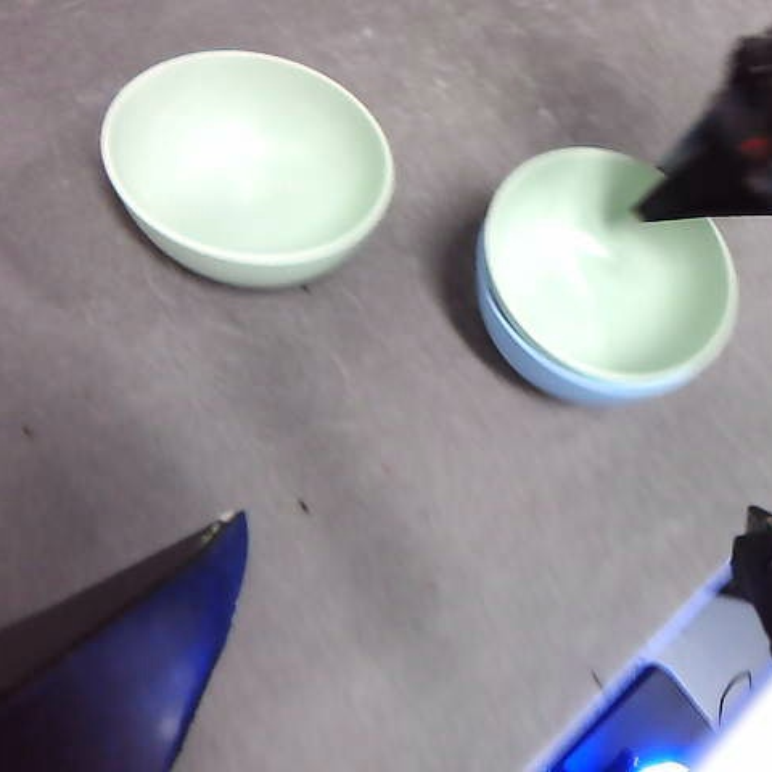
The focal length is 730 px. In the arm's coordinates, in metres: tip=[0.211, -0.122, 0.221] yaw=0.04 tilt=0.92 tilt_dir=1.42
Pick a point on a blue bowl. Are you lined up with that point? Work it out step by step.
Blue bowl: at (550, 377)
Where the gripper would land, going straight down: (376, 702)
Offset right in the image ~ 0.072 m
Offset up in the image ~ 0.146 m
Image right, in the arm's axes = (cos(yaw), sin(yaw)) = (cos(0.04), sin(0.04)) = (0.999, 0.040)
Image up, in the arm's axes = (-sin(yaw), cos(yaw)) = (-0.040, 0.999)
Move = offset right * image right + offset up * image up = 0.072 * (0.999, 0.040) + 0.146 * (-0.040, 0.999) = (0.066, 0.149) m
Target = tip + move = (0.211, -0.122) + (0.066, 0.149) = (0.277, 0.027) m
Distance to move = sqrt(0.066**2 + 0.149**2) = 0.163 m
Lined up (within 0.02 m)? 0.163 >= 0.02, so no
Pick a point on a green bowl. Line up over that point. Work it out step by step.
Green bowl: at (624, 298)
Where the gripper would land, going straight down: (376, 702)
Offset right in the image ~ 0.129 m
Offset up in the image ~ 0.223 m
Image right, in the arm's axes = (cos(yaw), sin(yaw)) = (cos(0.04), sin(0.04)) = (0.999, 0.040)
Image up, in the arm's axes = (-sin(yaw), cos(yaw)) = (-0.040, 0.999)
Move = offset right * image right + offset up * image up = 0.129 * (0.999, 0.040) + 0.223 * (-0.040, 0.999) = (0.120, 0.228) m
Target = tip + move = (0.211, -0.122) + (0.120, 0.228) = (0.331, 0.106) m
Distance to move = sqrt(0.120**2 + 0.228**2) = 0.258 m
Lined up already (within 0.02 m)? 0.258 >= 0.02, so no
